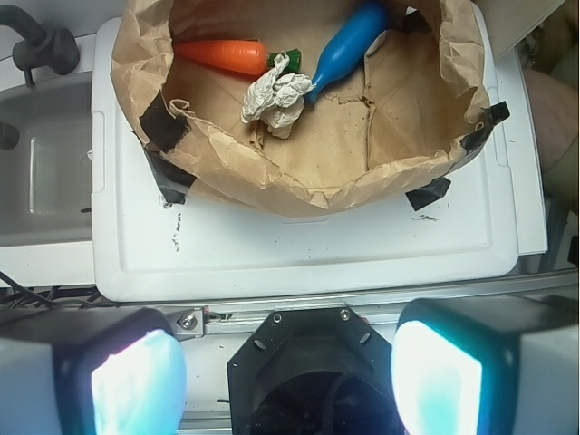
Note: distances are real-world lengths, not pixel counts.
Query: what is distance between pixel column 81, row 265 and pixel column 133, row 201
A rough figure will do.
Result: 9 cm
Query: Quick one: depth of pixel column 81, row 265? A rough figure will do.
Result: 29 cm
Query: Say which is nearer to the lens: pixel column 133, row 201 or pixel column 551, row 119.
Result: pixel column 133, row 201
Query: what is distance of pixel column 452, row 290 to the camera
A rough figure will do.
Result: 27 cm
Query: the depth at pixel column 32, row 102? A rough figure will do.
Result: 32 cm
